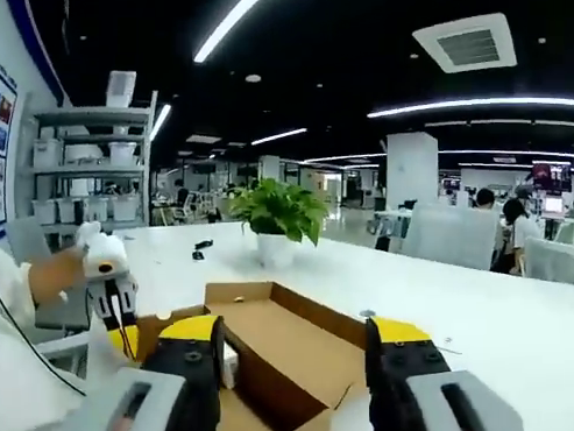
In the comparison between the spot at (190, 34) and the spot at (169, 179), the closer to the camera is the spot at (190, 34).
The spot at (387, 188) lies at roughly 5.165 m from the camera.
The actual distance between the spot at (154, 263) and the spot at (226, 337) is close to 0.675 m.
